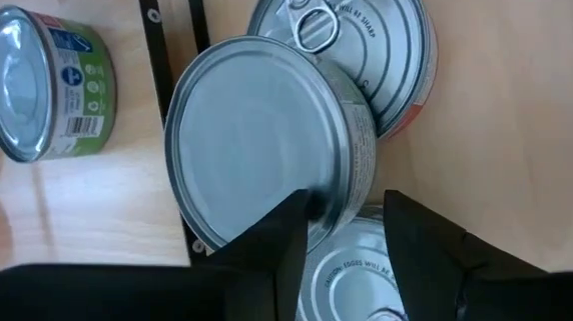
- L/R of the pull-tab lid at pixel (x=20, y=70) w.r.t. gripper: left
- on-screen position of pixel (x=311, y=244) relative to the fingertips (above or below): below
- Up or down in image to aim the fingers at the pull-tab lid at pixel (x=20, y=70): up
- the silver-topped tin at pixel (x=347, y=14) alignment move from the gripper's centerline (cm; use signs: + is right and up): [0.4, 6.3]
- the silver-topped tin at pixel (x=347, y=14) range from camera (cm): 13.1
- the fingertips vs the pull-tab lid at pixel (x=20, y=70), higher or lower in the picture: lower
